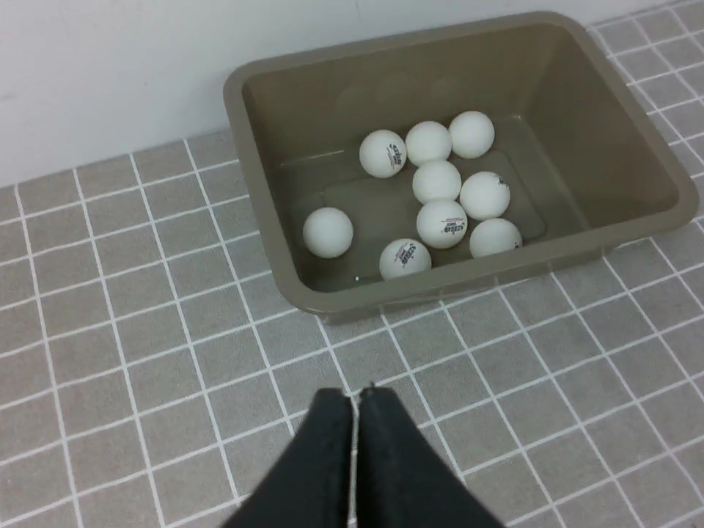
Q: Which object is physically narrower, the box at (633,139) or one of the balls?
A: balls
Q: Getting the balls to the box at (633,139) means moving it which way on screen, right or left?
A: right
